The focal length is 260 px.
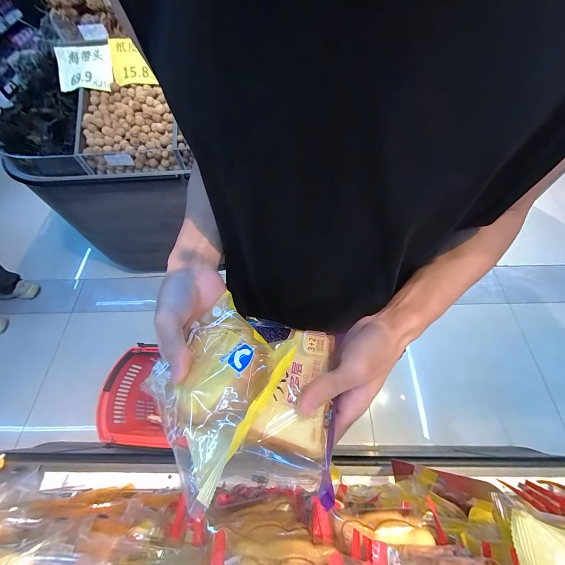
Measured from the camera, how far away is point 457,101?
22.1 cm

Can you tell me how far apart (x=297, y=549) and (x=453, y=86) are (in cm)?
39.1

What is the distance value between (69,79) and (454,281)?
1.364 metres

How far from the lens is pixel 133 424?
3.207 ft

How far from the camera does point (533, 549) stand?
165 millimetres

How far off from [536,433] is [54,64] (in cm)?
235.6

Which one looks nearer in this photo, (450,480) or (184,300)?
(184,300)

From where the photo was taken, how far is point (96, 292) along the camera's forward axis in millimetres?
1518

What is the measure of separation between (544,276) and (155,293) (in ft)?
7.609

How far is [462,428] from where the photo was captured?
1.190 m

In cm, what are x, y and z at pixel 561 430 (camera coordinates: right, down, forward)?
(112.8, 59.8, 106.7)

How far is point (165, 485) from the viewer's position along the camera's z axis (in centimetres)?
51.8

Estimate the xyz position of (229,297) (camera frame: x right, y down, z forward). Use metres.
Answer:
(-0.062, 0.018, 0.310)

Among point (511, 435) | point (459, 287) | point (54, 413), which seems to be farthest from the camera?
point (54, 413)

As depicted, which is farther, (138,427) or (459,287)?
(138,427)

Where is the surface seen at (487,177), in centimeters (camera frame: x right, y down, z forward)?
(15.9, -8.1, 20.4)

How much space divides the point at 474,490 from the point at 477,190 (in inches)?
13.91

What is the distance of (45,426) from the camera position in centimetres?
135.2

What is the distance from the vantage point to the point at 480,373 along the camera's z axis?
1.303 metres

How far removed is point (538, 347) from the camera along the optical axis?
129.0 cm

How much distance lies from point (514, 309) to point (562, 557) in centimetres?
157.8

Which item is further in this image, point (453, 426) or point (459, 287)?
point (453, 426)

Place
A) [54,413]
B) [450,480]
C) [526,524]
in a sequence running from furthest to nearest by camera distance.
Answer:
[54,413], [450,480], [526,524]
